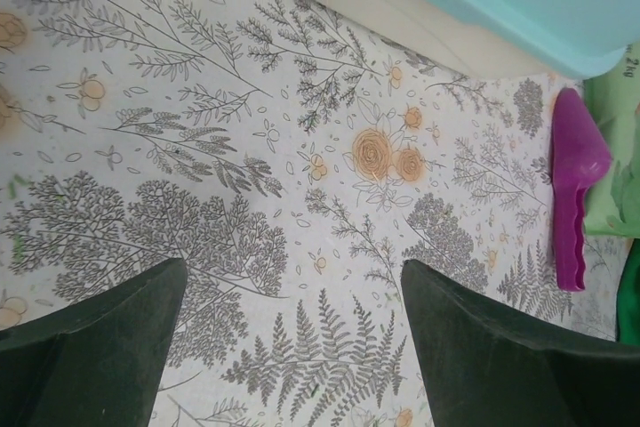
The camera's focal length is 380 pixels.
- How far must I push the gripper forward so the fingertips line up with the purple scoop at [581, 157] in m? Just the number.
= 0.227
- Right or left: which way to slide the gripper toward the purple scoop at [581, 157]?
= right
